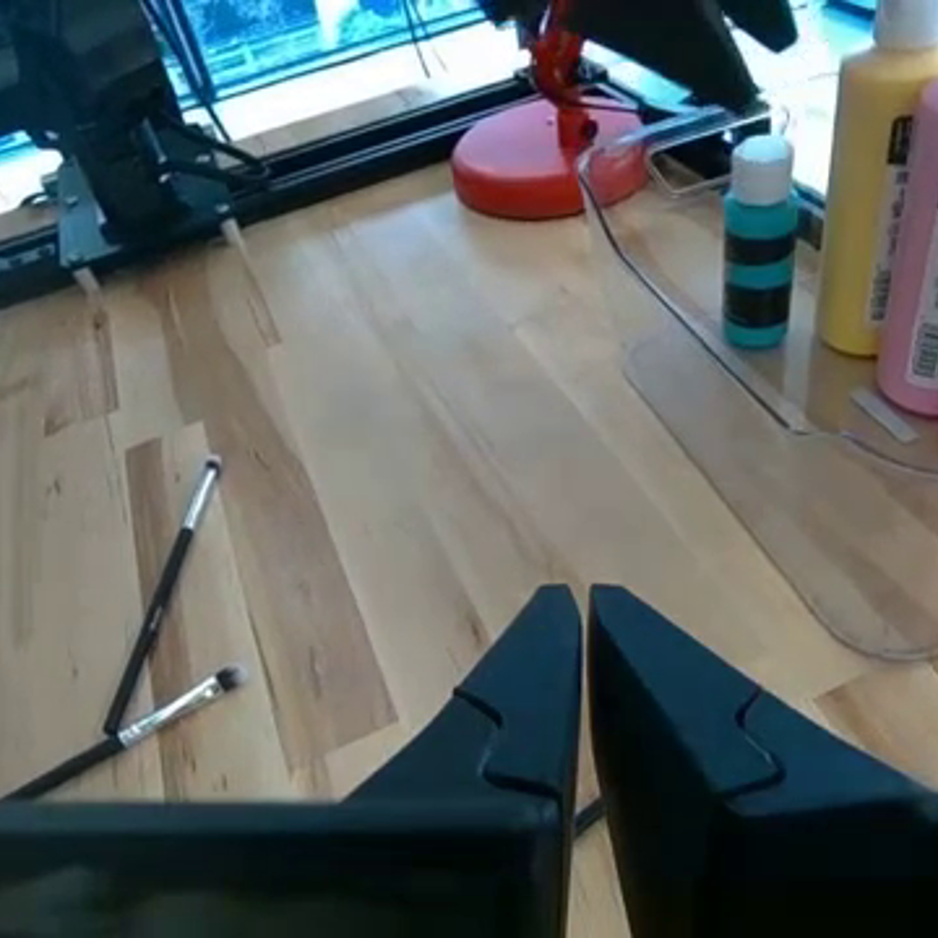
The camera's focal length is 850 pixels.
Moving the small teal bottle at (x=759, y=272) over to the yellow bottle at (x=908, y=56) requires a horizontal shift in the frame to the right.
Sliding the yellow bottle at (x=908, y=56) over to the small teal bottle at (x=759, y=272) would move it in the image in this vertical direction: down.
